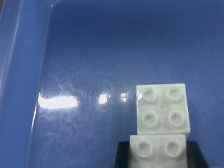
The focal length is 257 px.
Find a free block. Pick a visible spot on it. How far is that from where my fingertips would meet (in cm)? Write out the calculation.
Where the fingertips would meet: at (157, 157), depth ≈ 16.0 cm
Free block: at (162, 107), depth ≈ 16.0 cm
Ahead = object depth - fingertip depth = 16.0 - 16.0 = 0.0 cm
Right of the fingertips ≈ 0.3 cm
Down from the fingertips ≈ -3.1 cm
Straight-line distance = sqrt(ahead^2 + right^2 + down^2) = sqrt(0.0^2 + 0.3^2 + (-3.1)^2) = 3.1 cm
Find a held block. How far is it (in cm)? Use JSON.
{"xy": [159, 165], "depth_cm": 14.1}
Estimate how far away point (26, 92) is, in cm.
18.1
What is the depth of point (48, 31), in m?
0.213
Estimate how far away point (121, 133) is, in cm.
17.3
